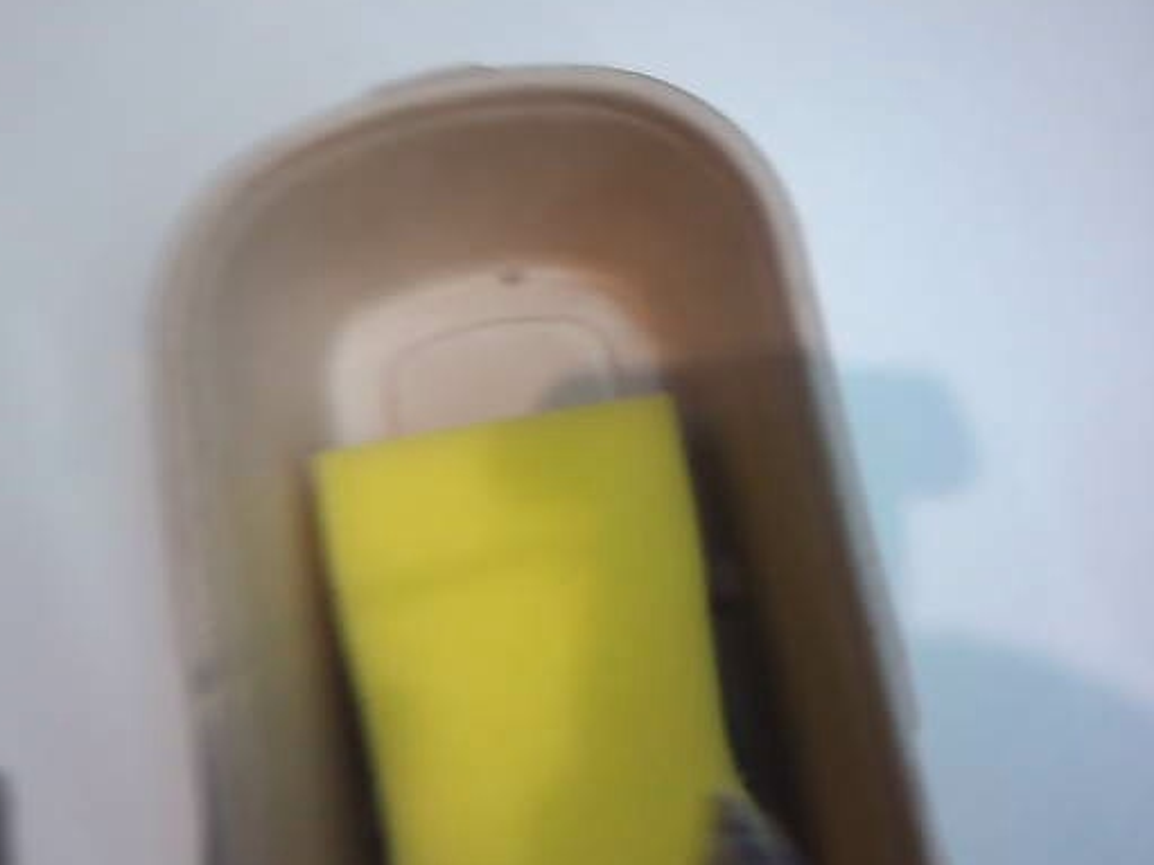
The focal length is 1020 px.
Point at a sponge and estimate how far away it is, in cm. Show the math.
Location: (516, 572)
Edge pixels: (364, 722), (715, 662)
Size in the image = √((715 - 364)² + (722 - 662)²) = 356 px
Real size ≈ 6.2 cm
Depth = focal length · real size / size in the image = 1020 · 6.2 / 356 = 17.8 cm
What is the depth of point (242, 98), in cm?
24.8
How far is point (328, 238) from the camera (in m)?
0.204
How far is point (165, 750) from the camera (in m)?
0.223
